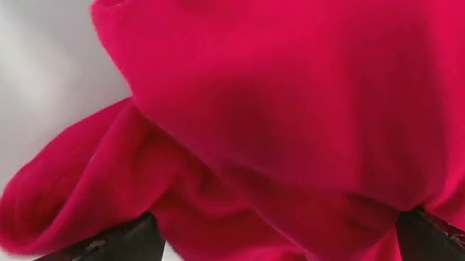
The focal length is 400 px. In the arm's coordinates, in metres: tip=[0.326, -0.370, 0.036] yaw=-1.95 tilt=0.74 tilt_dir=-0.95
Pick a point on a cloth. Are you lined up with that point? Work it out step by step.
Cloth: pixel (336, 75)
Spot straight below the gripper: (276, 212)
Gap right in the picture ≈ 0.007 m
Gap up in the picture ≈ 0.051 m
Picture right, in the arm's axes = (cos(yaw), sin(yaw)) = (cos(-1.95), sin(-1.95)) = (-0.370, -0.929)
Picture up, in the arm's axes = (-sin(yaw), cos(yaw)) = (0.929, -0.370)
Move = gap right × picture right + gap up × picture up = 0.007 × (-0.370, -0.929) + 0.051 × (0.929, -0.370) = (0.045, -0.025) m
Goal = tip + move = (0.326, -0.370) + (0.045, -0.025) = (0.371, -0.395) m
Distance to move = √(0.045² + (-0.025)²) = 0.051 m
Lined up (within 0.02 m)? 0.051 ≥ 0.02, so no
